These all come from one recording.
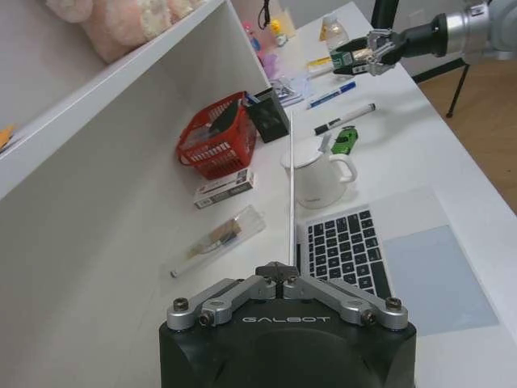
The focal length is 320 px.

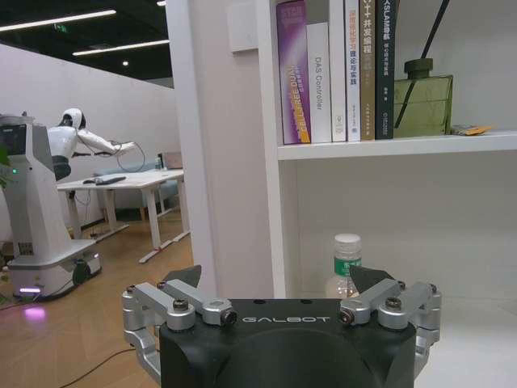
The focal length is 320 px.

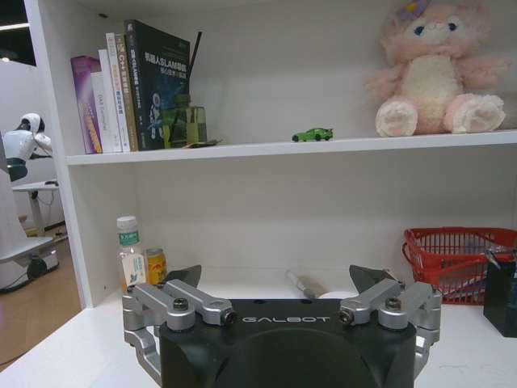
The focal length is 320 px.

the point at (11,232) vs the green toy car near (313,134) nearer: The green toy car near (313,134)
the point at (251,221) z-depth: 33.8 in
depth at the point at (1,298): 93.9 in
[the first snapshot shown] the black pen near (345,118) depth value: 28.3 in
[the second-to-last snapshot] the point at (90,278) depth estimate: 103.4 in
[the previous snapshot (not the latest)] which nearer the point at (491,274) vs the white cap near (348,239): The white cap near (348,239)
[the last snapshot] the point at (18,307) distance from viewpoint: 88.0 in
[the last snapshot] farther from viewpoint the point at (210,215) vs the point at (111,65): The point at (210,215)
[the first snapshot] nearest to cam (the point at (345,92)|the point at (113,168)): The point at (113,168)
